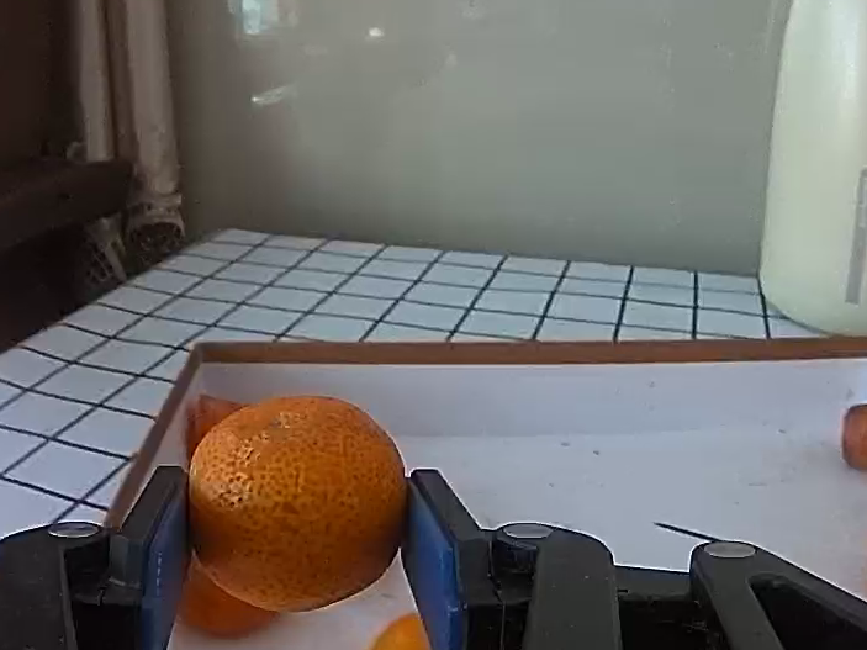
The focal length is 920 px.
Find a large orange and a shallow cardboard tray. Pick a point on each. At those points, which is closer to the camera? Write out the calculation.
Large orange: at (296, 482), depth: about 13.6 cm
Shallow cardboard tray: at (618, 443), depth: about 39.4 cm
Comparison: 13.6 < 39.4
Closer: large orange
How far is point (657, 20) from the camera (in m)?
0.624
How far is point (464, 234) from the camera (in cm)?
73.3
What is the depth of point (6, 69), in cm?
68.1
